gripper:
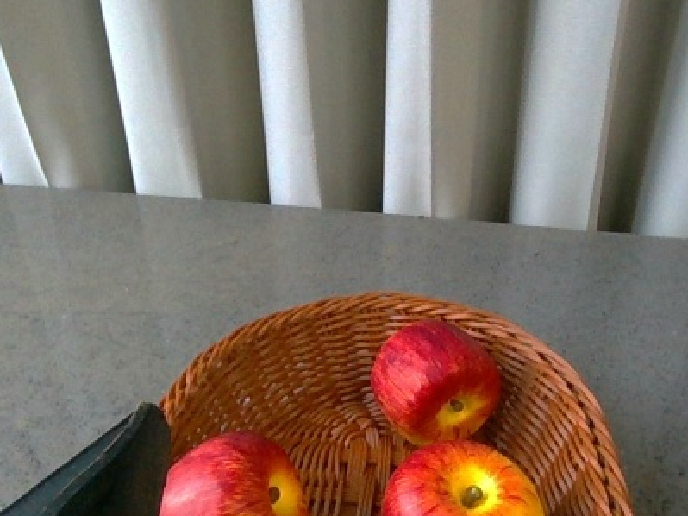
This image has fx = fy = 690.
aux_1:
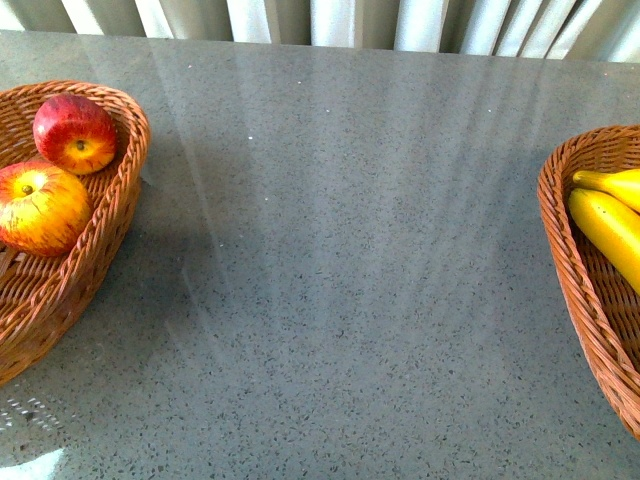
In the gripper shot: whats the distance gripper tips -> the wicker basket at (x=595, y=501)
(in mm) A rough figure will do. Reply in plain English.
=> Close to 235 mm.
